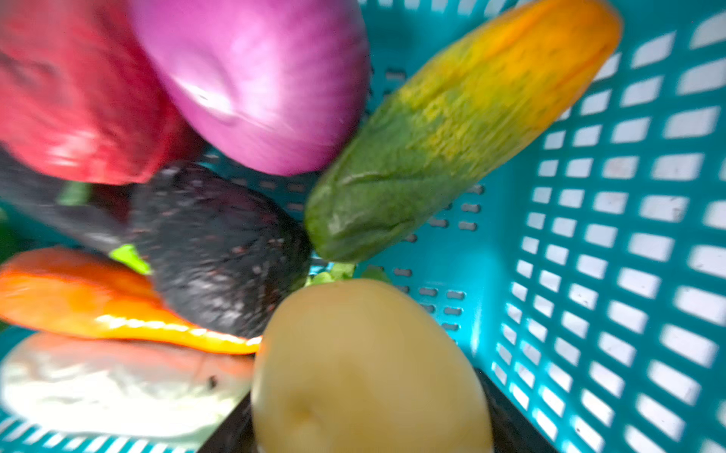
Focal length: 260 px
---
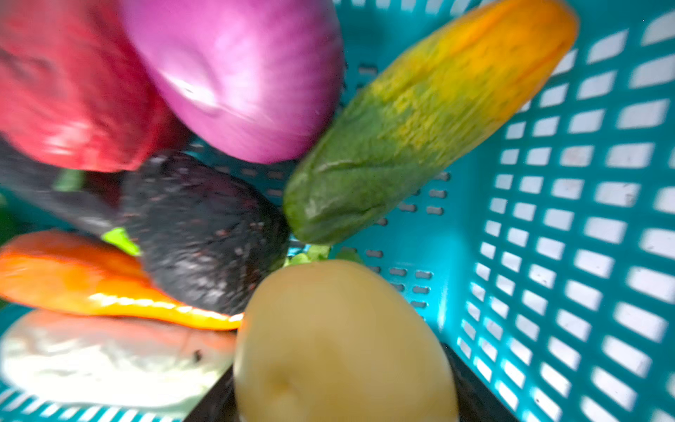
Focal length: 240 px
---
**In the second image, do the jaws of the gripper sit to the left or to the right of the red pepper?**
right

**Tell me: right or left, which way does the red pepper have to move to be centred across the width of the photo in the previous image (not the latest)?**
right

